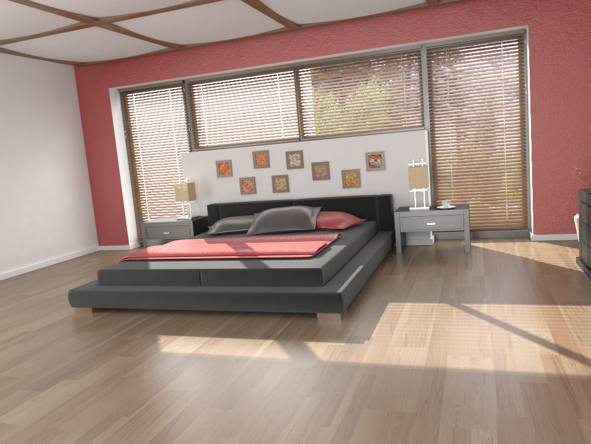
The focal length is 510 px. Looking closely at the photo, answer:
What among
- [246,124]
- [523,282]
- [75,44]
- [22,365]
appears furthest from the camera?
[246,124]

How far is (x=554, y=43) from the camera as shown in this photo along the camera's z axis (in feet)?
15.9

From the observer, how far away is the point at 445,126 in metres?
5.46

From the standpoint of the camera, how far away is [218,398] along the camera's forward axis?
7.73 feet

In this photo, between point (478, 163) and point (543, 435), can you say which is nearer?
point (543, 435)

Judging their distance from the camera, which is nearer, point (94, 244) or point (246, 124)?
point (246, 124)

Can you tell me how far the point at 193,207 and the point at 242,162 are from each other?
2.88ft

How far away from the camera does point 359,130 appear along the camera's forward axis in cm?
577

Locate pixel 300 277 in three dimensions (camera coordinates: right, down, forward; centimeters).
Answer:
(4, 38, 347)

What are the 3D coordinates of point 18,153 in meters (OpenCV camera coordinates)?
(-3.14, -0.77, 5.80)

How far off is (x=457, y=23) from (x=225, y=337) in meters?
3.89

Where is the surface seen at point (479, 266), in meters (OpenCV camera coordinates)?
(1.56, 0.38, 4.35)

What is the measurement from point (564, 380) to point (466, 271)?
201 centimetres

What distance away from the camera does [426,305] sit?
3429 mm

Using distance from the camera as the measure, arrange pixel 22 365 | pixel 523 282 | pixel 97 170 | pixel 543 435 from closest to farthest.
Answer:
pixel 543 435
pixel 22 365
pixel 523 282
pixel 97 170

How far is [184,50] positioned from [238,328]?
13.3 ft

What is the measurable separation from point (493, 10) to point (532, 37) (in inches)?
18.3

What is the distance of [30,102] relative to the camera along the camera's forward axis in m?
5.98

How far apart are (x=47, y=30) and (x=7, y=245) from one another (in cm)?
241

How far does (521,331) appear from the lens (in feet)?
9.31

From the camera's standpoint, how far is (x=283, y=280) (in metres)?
3.51

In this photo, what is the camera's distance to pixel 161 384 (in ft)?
8.41

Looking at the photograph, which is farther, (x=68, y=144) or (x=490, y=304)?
(x=68, y=144)
